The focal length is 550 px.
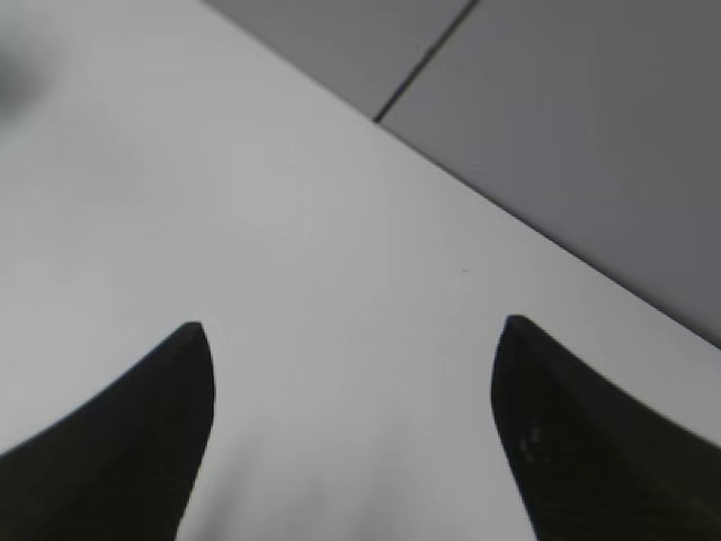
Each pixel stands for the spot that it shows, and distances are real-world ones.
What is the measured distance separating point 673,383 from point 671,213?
0.121 meters

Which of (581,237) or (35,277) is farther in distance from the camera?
(581,237)

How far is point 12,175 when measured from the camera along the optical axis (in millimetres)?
269

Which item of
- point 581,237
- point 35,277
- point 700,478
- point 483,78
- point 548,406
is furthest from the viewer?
point 581,237

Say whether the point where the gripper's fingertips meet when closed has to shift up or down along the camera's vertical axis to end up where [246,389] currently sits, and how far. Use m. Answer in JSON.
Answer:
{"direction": "down", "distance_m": 0.044}

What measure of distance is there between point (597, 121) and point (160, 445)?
0.931 ft

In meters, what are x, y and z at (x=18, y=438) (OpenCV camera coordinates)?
(-0.148, 0.081, 0.239)

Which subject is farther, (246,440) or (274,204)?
(274,204)

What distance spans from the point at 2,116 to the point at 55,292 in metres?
0.094

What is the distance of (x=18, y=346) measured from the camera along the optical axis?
24.9cm

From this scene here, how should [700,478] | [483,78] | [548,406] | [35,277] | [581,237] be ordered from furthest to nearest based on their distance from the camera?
[581,237] → [483,78] → [35,277] → [548,406] → [700,478]

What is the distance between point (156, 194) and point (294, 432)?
14.2cm

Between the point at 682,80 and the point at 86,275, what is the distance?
0.299 meters

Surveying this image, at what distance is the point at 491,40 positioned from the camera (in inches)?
11.27

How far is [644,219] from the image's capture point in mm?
348

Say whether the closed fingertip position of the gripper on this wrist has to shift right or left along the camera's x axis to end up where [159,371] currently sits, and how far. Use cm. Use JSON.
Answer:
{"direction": "left", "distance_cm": 3.3}

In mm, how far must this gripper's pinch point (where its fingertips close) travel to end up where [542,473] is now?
42

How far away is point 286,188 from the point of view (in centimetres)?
31.9

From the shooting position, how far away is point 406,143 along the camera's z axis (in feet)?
1.215

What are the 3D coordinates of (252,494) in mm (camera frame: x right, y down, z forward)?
(-52, 116, 264)

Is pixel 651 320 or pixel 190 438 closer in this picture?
pixel 190 438

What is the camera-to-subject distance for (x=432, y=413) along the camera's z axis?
308 mm

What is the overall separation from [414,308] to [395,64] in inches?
5.60

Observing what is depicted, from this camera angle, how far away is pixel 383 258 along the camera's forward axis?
328 mm

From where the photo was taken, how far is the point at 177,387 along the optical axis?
0.096 meters

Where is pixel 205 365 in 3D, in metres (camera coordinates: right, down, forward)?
(-0.032, 0.023, 0.111)

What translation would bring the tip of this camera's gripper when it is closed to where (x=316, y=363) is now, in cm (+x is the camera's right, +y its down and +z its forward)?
(-2.4, 3.5, 17.3)
